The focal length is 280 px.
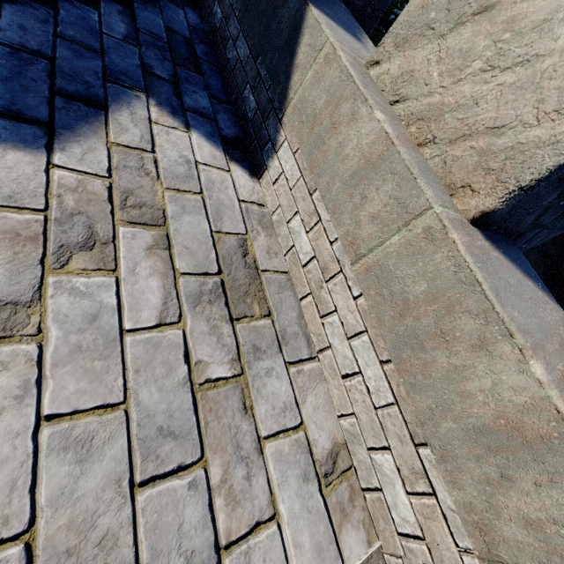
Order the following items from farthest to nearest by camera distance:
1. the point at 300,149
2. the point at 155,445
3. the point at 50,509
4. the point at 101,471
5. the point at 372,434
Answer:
the point at 300,149 > the point at 372,434 > the point at 155,445 > the point at 101,471 > the point at 50,509

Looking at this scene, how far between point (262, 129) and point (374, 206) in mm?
1426

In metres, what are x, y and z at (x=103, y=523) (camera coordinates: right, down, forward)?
(-0.62, 0.84, 0.97)

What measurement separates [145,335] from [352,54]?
2.12m

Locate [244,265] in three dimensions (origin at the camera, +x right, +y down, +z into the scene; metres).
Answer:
(-0.25, -0.11, 1.91)

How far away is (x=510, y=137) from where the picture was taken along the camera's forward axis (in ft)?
4.10

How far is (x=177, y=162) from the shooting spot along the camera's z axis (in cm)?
200

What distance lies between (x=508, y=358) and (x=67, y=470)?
1628 millimetres

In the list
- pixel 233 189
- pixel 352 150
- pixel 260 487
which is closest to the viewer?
pixel 260 487

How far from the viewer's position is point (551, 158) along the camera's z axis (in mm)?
1146

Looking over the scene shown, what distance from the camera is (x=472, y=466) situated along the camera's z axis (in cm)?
112

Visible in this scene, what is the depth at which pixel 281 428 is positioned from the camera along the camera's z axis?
1472mm

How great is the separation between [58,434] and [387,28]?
10979 millimetres

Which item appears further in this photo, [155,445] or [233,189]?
[233,189]

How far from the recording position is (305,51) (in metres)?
1.93

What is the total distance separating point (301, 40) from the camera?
1.96 m

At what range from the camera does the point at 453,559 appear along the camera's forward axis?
1190 millimetres

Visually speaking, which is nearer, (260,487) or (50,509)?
(50,509)

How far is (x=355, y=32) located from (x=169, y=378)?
297 cm

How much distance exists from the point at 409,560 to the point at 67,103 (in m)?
3.14

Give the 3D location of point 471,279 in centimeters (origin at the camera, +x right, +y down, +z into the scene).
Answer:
(76, -1, 113)

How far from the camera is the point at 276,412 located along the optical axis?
1.50m

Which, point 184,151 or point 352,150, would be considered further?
point 184,151
